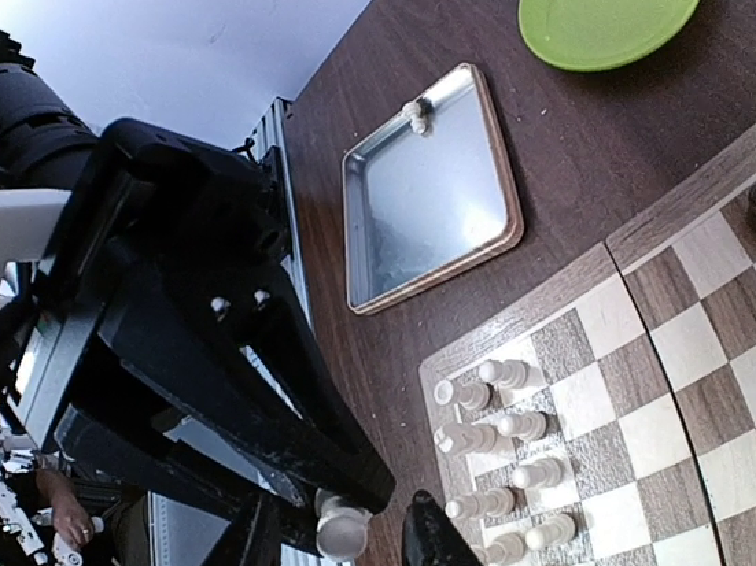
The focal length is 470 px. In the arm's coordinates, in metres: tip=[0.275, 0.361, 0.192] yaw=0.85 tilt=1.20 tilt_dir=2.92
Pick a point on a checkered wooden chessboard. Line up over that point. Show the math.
Checkered wooden chessboard: pixel (631, 492)
Spot straight below the gripper: (354, 511)
Error right in the image ≈ 0.016 m
Error up in the image ≈ -0.007 m (measured in the arm's xy plane; from this camera angle, the point appears above the landing spot)
Image right, in the arm's axes = (cos(yaw), sin(yaw)) = (cos(0.85), sin(0.85)) = (0.660, 0.751)
Image up, in the arm's axes = (-sin(yaw), cos(yaw)) = (-0.751, 0.660)
Move = error right × image right + error up × image up = 0.016 × (0.660, 0.751) + (-0.007) × (-0.751, 0.660) = (0.016, 0.007) m
Goal = tip + move = (0.275, 0.361) + (0.016, 0.007) = (0.291, 0.368) m
Distance to move = √(0.016² + 0.007²) = 0.017 m
Lined up before the move (within 0.02 m)? 0.017 < 0.02, so yes
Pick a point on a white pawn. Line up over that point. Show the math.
White pawn: pixel (554, 532)
Spot straight below the gripper: (354, 511)
Error right in the image ≈ -0.020 m (measured in the arm's xy plane; from this camera angle, the point appears right of the landing spot)
Error up in the image ≈ -0.019 m
Image right, in the arm's axes = (cos(yaw), sin(yaw)) = (cos(0.85), sin(0.85)) = (0.660, 0.751)
Image up, in the arm's axes = (-sin(yaw), cos(yaw)) = (-0.751, 0.660)
Move = error right × image right + error up × image up = -0.020 × (0.660, 0.751) + (-0.019) × (-0.751, 0.660) = (0.001, -0.028) m
Goal = tip + move = (0.275, 0.361) + (0.001, -0.028) = (0.276, 0.333) m
Distance to move = √(0.001² + (-0.028)²) = 0.028 m
Lined up before the move (within 0.02 m)? 0.028 ≥ 0.02, so no
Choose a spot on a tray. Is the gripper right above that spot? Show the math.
Tray: pixel (430, 200)
Spot straight below the gripper: (354, 511)
Error right in the image ≈ -0.091 m (measured in the arm's xy plane; from this camera angle, the point appears right of the landing spot)
Error up in the image ≈ 0.226 m
Image right, in the arm's axes = (cos(yaw), sin(yaw)) = (cos(0.85), sin(0.85)) = (0.660, 0.751)
Image up, in the arm's axes = (-sin(yaw), cos(yaw)) = (-0.751, 0.660)
Move = error right × image right + error up × image up = -0.091 × (0.660, 0.751) + 0.226 × (-0.751, 0.660) = (-0.230, 0.081) m
Goal = tip + move = (0.275, 0.361) + (-0.230, 0.081) = (0.045, 0.442) m
Distance to move = √((-0.230)² + 0.081²) = 0.244 m
Lined up (within 0.02 m)? 0.244 ≥ 0.02, so no
